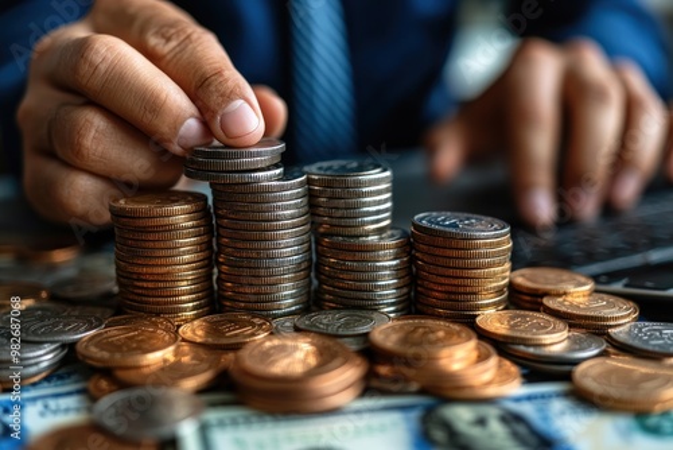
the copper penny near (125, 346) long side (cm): 2.3
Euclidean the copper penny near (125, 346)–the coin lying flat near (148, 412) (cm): 2.9
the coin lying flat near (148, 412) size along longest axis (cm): 2.3
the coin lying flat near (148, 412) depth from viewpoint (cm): 22.6
